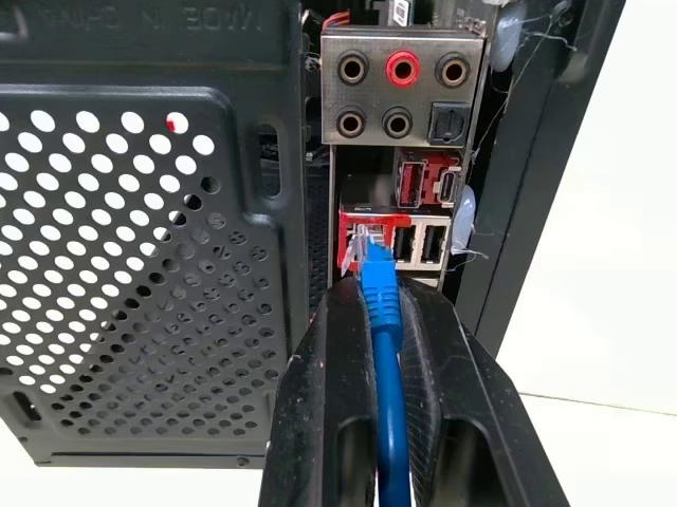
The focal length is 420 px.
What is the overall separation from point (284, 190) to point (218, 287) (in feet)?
0.133

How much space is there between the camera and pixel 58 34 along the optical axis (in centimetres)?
9.0

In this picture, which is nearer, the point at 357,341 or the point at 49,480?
the point at 357,341

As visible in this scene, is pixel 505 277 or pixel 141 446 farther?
pixel 141 446

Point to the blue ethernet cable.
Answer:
(386, 364)

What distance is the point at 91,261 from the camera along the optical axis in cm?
12.5

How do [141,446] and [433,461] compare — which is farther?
[141,446]

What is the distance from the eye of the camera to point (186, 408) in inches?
6.45

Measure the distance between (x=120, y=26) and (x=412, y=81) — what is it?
0.218 feet

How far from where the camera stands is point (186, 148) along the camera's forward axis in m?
0.106

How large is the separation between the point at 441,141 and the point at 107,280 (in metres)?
0.107

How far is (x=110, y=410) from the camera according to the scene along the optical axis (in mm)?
163

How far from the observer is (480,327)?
144mm

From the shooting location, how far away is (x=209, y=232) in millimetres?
120

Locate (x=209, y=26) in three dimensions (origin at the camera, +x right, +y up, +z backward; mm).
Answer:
(-27, 50, -91)

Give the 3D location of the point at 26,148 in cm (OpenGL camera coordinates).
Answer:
(-7.7, 2.7, -10.4)

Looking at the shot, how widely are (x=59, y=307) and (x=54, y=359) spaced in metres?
0.026

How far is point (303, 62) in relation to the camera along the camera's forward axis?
9.8 centimetres
